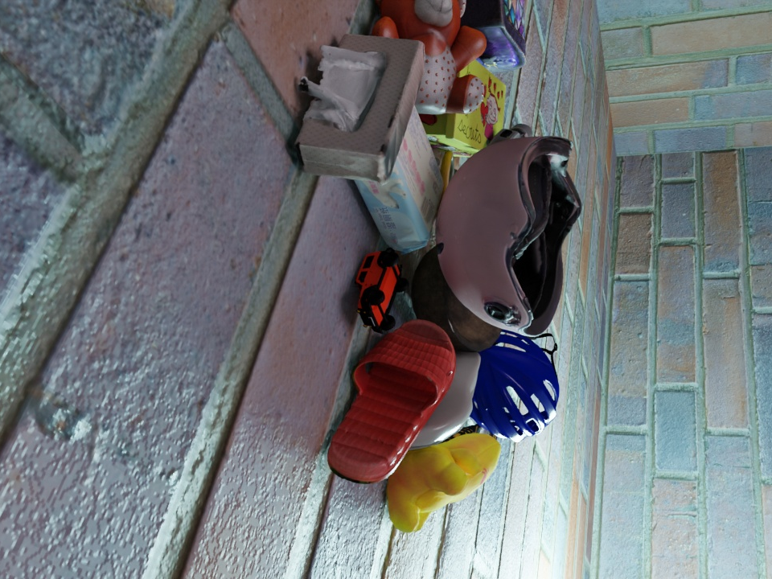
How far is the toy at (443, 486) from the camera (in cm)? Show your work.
Edges: (388, 511), (495, 436)
Physical size ≈ 17.2 cm
Apparent size = √((495 − 388)² + (511 − 436)²) = 131 px
Focal length ≈ 740 px
Distance from the camera = focal length × physical size ÷ apparent size = 740 × 17.2 ÷ 131 = 97.2 cm
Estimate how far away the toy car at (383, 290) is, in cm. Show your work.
Edges: (378, 250), (384, 333)
Physical size ≈ 9.4 cm
Apparent size = √((384 − 378)² + (333 − 250)²) = 83 px
Distance from the camera = focal length × physical size ÷ apparent size = 740 × 9.4 ÷ 83 = 83.8 cm
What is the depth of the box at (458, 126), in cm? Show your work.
Edges: (496, 76), (434, 144)
Physical size ≈ 13.3 cm
Apparent size = √((496 − 434)² + (144 − 76)²) = 92 px
Distance from the camera = focal length × physical size ÷ apparent size = 740 × 13.3 ÷ 92 = 107.0 cm
